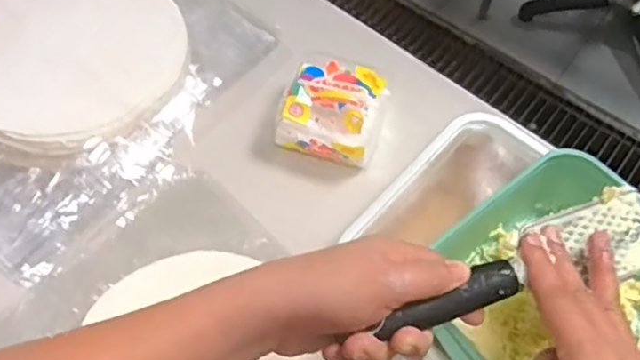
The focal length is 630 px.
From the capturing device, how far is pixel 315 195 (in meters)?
0.698

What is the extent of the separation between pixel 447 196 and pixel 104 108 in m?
0.380

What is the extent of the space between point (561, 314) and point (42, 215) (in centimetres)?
52.5

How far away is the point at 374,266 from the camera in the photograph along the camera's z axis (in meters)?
0.347

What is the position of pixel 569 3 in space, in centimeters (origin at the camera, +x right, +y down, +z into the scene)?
(84.0, -59.6, 211.0)

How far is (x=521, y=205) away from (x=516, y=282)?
0.479ft

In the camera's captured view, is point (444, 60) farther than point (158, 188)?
Yes

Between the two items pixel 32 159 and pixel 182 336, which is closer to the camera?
pixel 182 336

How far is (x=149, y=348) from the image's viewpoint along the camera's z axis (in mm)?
332

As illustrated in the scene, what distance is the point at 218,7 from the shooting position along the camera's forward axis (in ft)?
2.677

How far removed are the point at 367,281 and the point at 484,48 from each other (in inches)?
68.93

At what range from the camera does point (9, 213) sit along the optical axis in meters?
0.667

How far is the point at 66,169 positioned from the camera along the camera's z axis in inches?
27.28

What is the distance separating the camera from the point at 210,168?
0.713m

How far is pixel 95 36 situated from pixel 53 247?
244 millimetres

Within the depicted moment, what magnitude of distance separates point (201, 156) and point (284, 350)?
39.6 cm

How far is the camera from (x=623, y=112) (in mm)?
1876

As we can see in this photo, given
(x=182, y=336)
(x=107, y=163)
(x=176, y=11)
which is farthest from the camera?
(x=176, y=11)

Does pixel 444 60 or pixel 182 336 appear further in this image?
pixel 444 60

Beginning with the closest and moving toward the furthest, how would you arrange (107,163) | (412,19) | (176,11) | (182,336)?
(182,336), (107,163), (176,11), (412,19)

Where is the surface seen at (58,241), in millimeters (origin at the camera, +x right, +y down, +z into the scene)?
(-270, 63, 657)

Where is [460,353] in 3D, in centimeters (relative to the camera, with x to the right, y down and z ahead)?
(10.2, 12.6, 46.3)

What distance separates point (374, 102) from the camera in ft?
2.214
